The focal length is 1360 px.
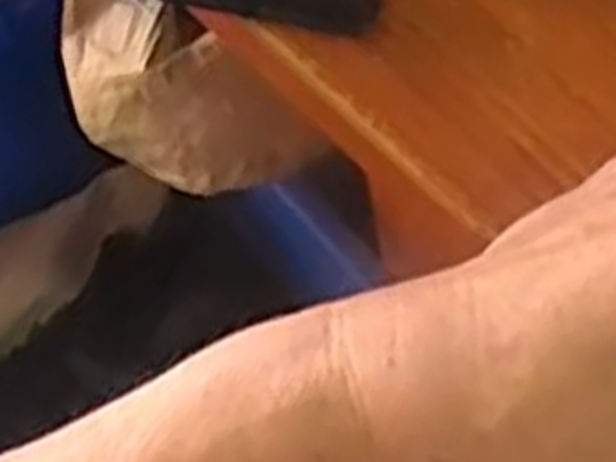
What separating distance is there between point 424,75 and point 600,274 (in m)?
0.10

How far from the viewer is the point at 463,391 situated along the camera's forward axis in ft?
0.89

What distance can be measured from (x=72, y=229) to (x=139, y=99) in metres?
0.30

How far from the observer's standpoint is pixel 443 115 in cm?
35.0

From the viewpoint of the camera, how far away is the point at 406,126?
13.79 inches

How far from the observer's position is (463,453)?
0.28m

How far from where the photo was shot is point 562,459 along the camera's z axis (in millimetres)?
269

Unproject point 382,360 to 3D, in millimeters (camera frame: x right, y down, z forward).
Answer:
(16, 27, 282)

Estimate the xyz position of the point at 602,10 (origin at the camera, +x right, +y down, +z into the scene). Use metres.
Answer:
(0.078, -0.059, 0.356)

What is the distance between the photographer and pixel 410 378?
0.910 feet

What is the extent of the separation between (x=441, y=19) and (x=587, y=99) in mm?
45

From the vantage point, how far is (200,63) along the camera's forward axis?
0.56m

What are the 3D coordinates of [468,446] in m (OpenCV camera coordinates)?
(0.032, 0.043, 0.274)

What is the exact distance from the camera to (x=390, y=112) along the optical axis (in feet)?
1.16

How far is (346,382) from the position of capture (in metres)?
0.28

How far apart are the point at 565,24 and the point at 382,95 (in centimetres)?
5.3
